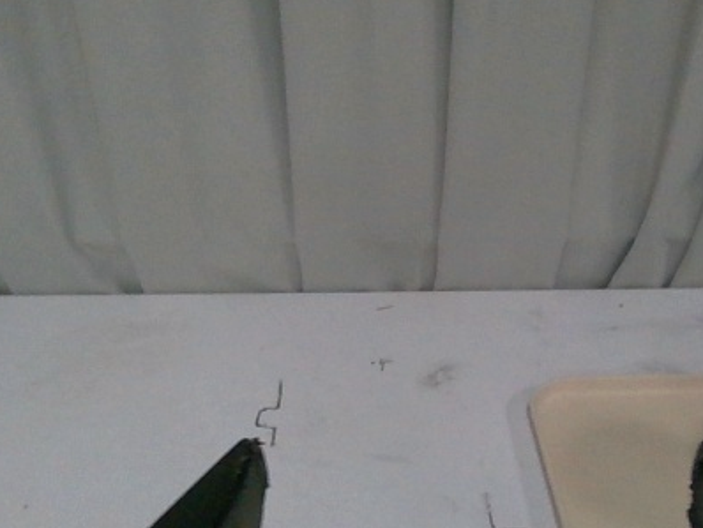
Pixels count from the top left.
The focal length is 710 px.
the plate at x=620, y=472 depth from viewpoint	43.0cm.
farther from lens, point x=345, y=166 or point x=336, y=512	Point x=345, y=166.
sensor-to-point x=112, y=396 distance	52.5cm.
point-to-point distance the plate at x=620, y=472–point x=606, y=175	24.6cm.
closer to viewer point x=571, y=488 vs point x=606, y=175	Point x=571, y=488.
range to point x=225, y=232	59.7cm.
point x=142, y=345 observed depth	58.1cm.
